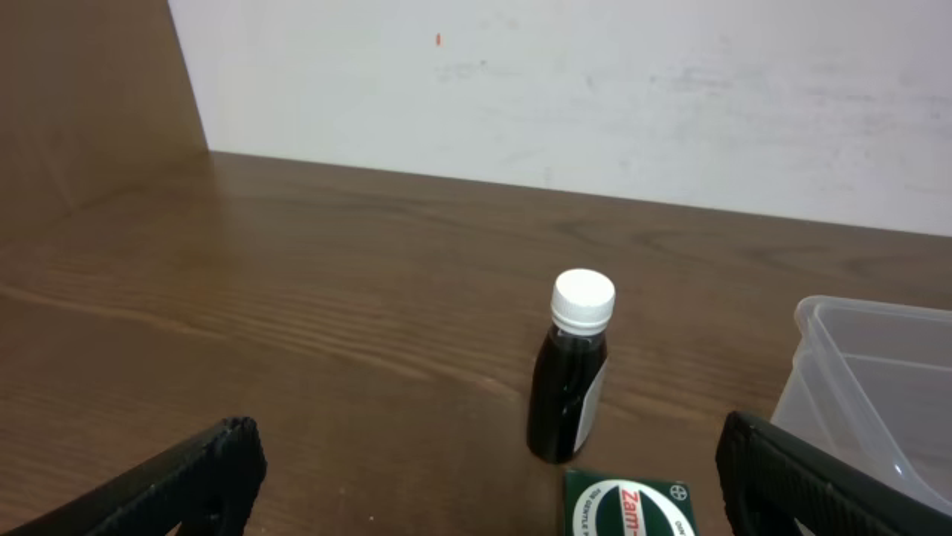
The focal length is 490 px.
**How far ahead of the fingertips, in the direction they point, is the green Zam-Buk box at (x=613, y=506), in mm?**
Roughly 85 millimeters

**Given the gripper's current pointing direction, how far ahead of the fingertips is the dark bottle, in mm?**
Roughly 128 millimeters

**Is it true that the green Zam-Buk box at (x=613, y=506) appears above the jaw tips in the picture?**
No

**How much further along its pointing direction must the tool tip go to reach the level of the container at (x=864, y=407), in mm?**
Roughly 78 millimeters

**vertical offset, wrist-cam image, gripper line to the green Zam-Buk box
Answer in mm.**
Down by 129 millimeters

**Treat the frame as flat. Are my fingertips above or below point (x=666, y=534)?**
Above

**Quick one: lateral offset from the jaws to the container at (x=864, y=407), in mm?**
Right by 156 millimeters

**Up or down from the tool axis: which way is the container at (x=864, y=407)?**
Down

